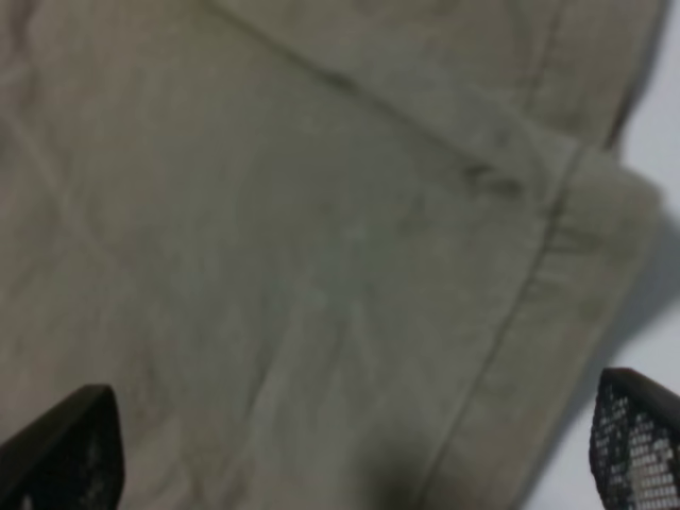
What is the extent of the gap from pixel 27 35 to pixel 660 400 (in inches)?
8.51

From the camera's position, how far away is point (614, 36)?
17.8 cm

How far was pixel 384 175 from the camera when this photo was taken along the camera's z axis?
7.56 inches

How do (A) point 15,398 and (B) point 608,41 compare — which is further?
(A) point 15,398

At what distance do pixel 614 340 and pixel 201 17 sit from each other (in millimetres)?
157

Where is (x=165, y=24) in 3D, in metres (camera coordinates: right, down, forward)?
(-0.057, -0.074, 0.210)

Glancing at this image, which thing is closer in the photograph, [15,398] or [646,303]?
[646,303]

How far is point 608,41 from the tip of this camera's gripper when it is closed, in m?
0.127

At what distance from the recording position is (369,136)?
0.193 metres

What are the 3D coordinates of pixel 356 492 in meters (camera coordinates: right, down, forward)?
(0.004, 0.070, 0.192)

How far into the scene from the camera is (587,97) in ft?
0.594

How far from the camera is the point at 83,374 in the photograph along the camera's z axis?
0.217 m

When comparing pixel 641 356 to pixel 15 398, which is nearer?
pixel 641 356

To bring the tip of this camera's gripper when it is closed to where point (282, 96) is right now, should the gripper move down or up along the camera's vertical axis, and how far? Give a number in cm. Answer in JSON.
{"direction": "up", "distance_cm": 7.9}

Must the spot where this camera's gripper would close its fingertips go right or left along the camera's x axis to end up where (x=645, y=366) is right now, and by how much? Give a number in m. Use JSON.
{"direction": "right", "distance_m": 0.078}

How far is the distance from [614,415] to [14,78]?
0.678 ft

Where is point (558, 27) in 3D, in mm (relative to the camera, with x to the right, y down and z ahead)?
(60, -64, 182)

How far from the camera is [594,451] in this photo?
0.128 meters

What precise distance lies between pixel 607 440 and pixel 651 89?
102 millimetres

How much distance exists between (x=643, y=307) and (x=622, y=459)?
0.227ft

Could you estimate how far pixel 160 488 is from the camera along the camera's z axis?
201 mm

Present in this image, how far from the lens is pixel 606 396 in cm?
12.2

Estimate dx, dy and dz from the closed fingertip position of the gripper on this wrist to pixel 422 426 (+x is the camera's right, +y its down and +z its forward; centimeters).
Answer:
(2.1, 1.9, 6.7)

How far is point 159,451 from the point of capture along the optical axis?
201 millimetres
